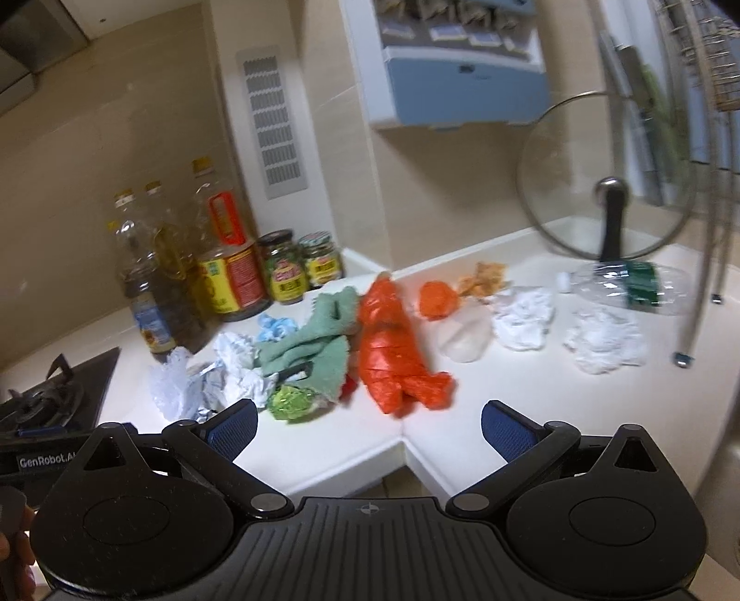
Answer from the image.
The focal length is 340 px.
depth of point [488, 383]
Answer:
341 mm
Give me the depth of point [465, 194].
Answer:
500 mm
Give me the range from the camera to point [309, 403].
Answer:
326 mm
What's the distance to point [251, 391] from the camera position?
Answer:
347 mm
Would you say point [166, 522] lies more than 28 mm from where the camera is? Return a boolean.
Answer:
true
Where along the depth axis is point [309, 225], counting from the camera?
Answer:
650 mm
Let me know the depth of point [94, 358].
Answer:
570 mm
